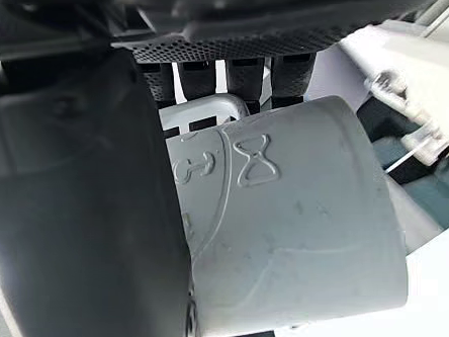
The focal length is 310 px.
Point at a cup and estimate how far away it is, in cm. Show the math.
Position in the image: (293, 200)
Endpoints: (271, 111), (309, 321)
Span in pixels = √((309 − 271)² + (321 − 111)²) = 213 px
True span ≈ 6.2 cm
Distance from the camera = focal length × true span ÷ span in pixels = 310 × 6.2 ÷ 213 = 9.0 cm
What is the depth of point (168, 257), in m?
0.064
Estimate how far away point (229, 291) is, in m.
0.080
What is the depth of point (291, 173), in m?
0.087
